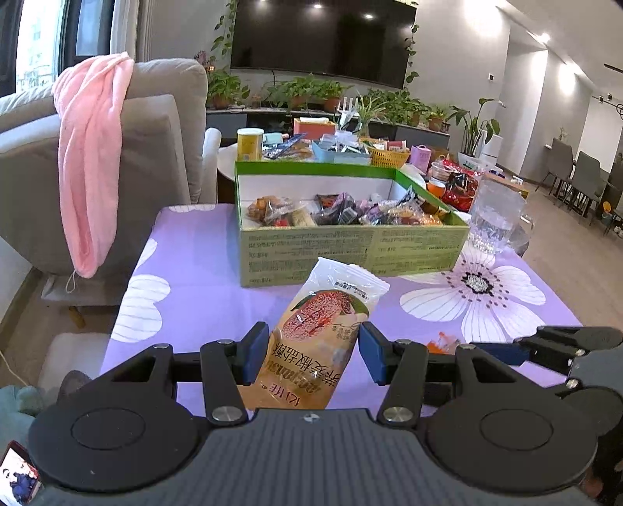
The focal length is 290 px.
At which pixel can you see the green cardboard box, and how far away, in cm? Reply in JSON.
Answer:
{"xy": [351, 248], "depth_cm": 30.0}

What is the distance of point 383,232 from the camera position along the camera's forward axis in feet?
0.976

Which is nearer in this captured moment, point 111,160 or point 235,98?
point 111,160

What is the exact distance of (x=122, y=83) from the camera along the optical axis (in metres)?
0.335

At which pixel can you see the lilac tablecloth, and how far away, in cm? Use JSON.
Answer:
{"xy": [202, 272], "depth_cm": 30.5}

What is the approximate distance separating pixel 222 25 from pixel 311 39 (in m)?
0.765

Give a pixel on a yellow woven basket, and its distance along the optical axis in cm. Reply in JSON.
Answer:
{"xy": [389, 156], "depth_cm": 101.0}

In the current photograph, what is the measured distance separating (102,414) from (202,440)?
1.05 inches

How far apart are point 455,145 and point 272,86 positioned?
206.4 cm

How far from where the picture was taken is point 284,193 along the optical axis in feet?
1.517

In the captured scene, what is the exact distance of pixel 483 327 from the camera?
0.283m

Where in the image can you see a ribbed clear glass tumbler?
(494, 218)

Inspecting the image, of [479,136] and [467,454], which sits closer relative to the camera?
[467,454]

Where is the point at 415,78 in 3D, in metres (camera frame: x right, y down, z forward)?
(1.030, -1.802, 2.352)

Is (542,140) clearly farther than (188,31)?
Yes

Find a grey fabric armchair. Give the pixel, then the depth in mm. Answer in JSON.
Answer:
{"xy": [164, 137], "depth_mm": 375}

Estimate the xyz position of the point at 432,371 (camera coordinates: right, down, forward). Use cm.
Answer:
(4.3, 4.0, 9.2)

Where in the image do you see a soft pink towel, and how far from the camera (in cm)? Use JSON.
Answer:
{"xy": [92, 156], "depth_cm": 31.0}

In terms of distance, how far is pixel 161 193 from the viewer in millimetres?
471

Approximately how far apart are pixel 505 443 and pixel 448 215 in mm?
372

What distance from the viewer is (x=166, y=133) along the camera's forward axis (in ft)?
1.221

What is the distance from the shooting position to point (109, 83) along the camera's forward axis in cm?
32.6

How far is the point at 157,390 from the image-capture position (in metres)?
0.064
